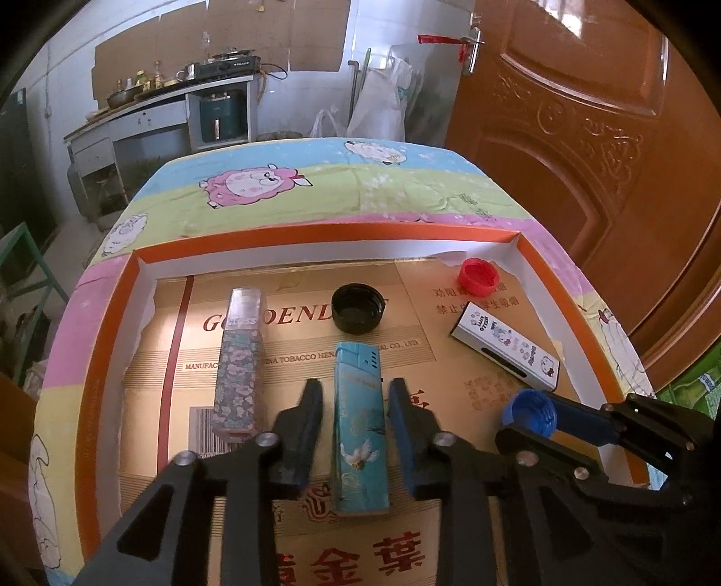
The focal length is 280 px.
- Report the depth value at the spot at [353, 434].
- 10.7cm, roughly.
- From the camera's point of view, how much farther is the spot at [365, 126] than the spot at [530, 345]?
- I'd say 95.4cm.
- Please report the distance between the lens and the spot at [408, 195].
- Estimated at 27.9cm.
- Give me the range from the camera to the spot at [418, 391].
- It's 13.7cm away.
- Need depth of the spot at [435, 203] from the camera.
- Looks like 27.7cm.
- Can you tell how far the spot at [281, 121] is from the camera?
- About 142.2cm.
- Using depth, how far is the spot at [281, 121] from the spot at [418, 391]?
- Just about 189.6cm.
